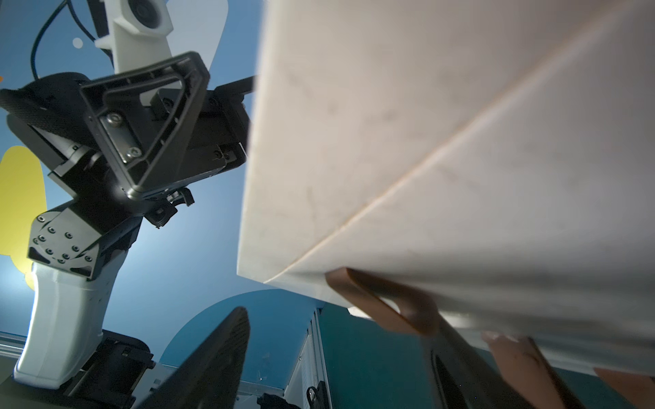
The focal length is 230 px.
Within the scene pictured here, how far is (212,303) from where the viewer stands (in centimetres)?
69.0

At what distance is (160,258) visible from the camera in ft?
2.121

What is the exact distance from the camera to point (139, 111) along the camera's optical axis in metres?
0.128

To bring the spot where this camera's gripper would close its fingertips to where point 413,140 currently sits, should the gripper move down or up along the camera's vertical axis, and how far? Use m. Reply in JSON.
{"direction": "up", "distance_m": 0.059}

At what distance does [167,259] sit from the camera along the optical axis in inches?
25.56

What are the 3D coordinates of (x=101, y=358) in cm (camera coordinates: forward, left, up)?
(31.8, 31.3, -21.2)

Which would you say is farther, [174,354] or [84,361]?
[174,354]

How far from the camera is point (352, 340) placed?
0.463 meters

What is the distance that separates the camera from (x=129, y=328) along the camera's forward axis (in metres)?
0.669

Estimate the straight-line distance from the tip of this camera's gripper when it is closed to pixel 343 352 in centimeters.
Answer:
47.0

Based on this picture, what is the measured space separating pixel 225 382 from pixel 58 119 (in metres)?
0.226

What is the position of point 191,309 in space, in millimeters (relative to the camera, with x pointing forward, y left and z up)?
(684, 405, -319)

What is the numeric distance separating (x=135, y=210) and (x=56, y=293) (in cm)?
10.8

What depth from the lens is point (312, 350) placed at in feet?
2.069

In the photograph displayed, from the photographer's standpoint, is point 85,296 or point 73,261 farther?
point 85,296

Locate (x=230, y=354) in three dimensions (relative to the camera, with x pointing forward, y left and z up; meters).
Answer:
(0.081, 0.034, -0.053)

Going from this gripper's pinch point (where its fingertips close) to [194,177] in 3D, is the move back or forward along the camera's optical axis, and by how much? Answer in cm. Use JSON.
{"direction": "forward", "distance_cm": 8.1}

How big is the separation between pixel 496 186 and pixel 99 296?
0.372 meters

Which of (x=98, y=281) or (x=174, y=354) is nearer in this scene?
(x=98, y=281)

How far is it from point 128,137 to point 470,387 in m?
0.181

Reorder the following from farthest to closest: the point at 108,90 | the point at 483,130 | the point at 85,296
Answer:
1. the point at 85,296
2. the point at 108,90
3. the point at 483,130

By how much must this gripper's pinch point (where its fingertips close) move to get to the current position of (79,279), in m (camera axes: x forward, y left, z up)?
(0.134, 0.252, -0.028)

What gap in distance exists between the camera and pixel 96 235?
0.207m

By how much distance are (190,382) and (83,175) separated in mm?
229

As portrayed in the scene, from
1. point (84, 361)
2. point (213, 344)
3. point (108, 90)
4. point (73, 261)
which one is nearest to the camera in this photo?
point (213, 344)

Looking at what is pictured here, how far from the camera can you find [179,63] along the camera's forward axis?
11.8cm

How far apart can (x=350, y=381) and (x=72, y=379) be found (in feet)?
1.314
